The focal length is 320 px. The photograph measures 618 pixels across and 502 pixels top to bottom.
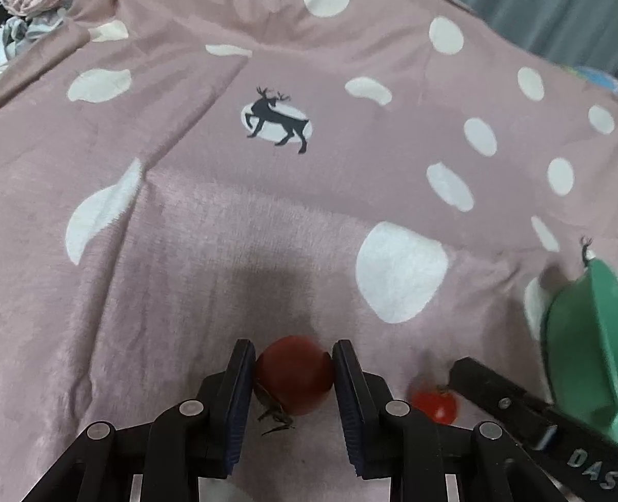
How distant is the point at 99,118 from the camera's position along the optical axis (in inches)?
7.80

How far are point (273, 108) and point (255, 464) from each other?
29.2cm

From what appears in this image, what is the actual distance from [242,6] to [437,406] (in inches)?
19.71

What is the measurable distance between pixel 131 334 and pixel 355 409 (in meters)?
0.102

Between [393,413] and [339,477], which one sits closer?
[393,413]

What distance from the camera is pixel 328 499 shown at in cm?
11.7

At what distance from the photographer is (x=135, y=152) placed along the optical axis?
192mm

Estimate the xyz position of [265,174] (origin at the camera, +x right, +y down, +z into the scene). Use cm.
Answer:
(-3.0, -5.5, 21.9)

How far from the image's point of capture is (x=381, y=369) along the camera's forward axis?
0.548 ft

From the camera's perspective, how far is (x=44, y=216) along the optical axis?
0.466 feet

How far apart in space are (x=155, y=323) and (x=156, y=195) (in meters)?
0.068

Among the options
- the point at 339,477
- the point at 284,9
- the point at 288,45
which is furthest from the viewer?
the point at 288,45

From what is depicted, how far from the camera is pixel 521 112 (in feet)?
1.416

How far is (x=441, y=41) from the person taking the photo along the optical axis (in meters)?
0.393

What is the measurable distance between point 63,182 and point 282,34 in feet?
1.206

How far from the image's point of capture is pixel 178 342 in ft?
0.434

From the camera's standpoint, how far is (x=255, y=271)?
163mm

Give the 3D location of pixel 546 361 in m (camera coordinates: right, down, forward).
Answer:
(0.228, 0.101, 0.223)

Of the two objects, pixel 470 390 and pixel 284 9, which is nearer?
pixel 470 390

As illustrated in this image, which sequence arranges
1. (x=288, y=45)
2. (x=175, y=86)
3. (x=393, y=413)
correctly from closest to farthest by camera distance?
(x=393, y=413) < (x=175, y=86) < (x=288, y=45)

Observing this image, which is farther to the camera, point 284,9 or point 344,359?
point 284,9

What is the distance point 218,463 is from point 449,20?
0.595 meters

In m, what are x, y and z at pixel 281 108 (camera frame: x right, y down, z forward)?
(-0.026, -0.143, 0.293)
